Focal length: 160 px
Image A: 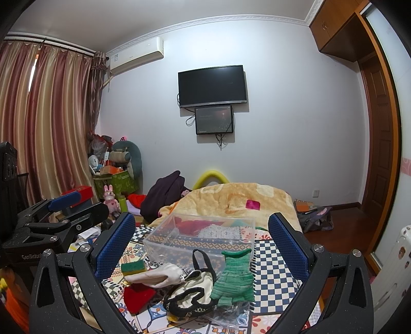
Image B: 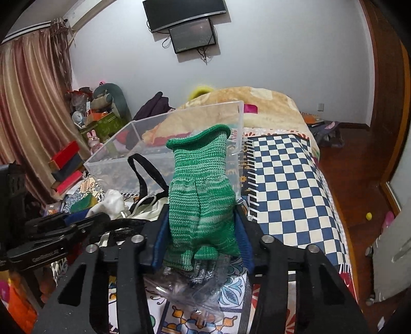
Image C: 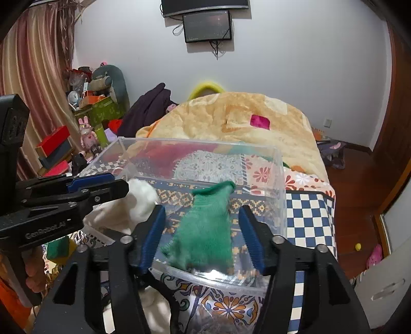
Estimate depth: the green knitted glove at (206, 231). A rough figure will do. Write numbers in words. Sixteen centimetres
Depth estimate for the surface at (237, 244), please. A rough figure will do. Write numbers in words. Seventeen centimetres
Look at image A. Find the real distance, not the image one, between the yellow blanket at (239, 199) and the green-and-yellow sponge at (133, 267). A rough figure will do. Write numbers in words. Seventy-two centimetres
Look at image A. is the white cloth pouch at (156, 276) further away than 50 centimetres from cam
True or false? False
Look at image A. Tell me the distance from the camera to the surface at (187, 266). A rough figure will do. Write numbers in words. Thirty-three centimetres
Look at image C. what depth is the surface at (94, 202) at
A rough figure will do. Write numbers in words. Eleven centimetres
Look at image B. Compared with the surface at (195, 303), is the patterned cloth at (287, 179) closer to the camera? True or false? False
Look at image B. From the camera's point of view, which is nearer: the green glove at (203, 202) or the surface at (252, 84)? The green glove at (203, 202)
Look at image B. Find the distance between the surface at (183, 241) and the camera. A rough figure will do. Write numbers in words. Ten centimetres
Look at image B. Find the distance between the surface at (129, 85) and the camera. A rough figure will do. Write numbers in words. One hundred fifty centimetres
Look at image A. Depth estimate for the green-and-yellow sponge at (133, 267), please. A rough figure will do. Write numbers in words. Thirty centimetres
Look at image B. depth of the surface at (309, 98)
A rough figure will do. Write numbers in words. One hundred twenty-six centimetres
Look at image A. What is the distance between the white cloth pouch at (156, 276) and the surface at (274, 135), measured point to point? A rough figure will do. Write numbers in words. One hundred sixty-seven centimetres
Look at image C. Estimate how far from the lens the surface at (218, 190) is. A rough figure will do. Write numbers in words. Twenty centimetres
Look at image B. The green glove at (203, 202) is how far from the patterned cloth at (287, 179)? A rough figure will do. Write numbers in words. Fifteen centimetres
